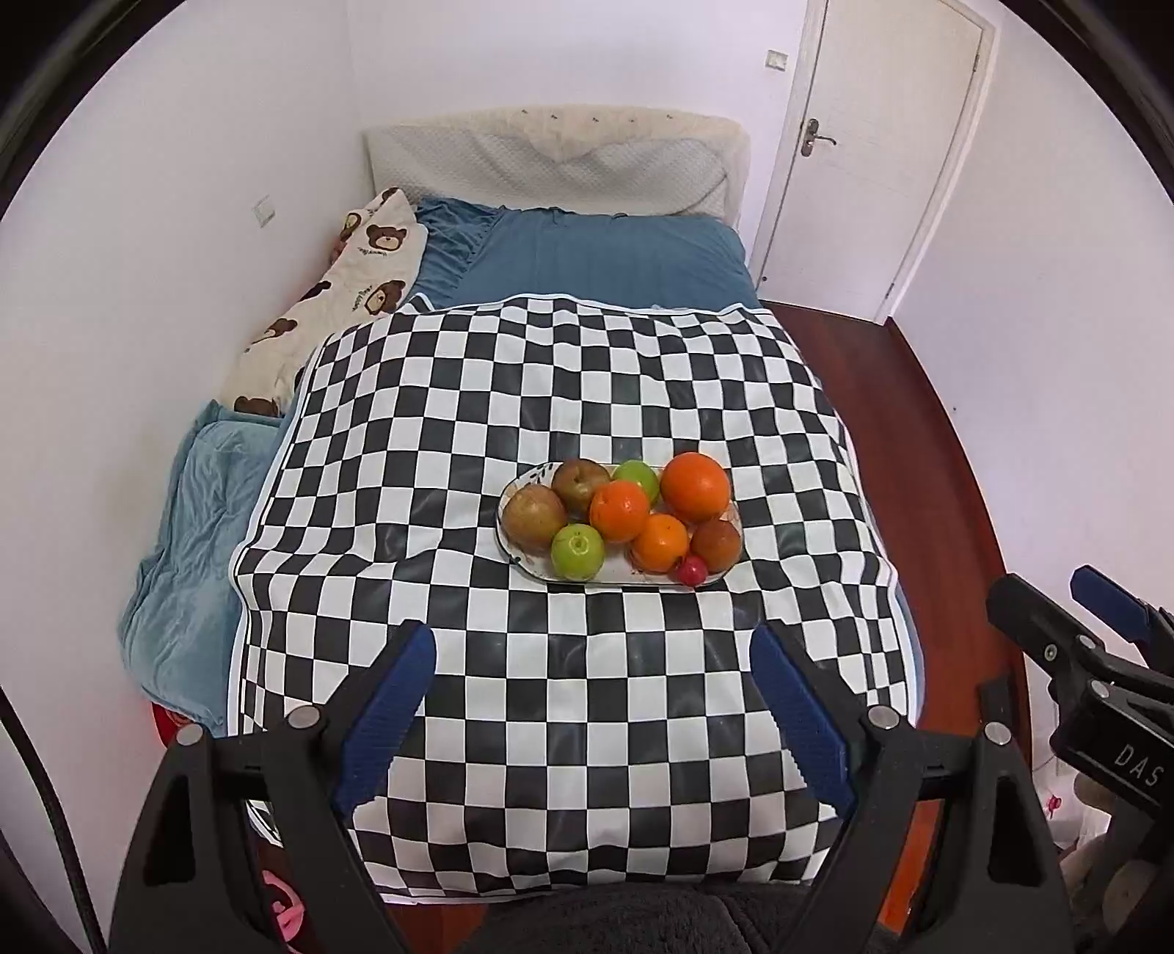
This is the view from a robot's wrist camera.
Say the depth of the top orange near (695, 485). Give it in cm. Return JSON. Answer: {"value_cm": 46.7}
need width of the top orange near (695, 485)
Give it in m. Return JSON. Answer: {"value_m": 0.081}
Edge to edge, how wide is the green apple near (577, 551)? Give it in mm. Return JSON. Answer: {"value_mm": 49}
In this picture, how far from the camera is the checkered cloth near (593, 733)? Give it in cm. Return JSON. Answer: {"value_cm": 38.2}
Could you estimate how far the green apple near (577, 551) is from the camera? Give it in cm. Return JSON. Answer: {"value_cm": 40.9}
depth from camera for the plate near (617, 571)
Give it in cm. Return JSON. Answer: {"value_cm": 46.6}
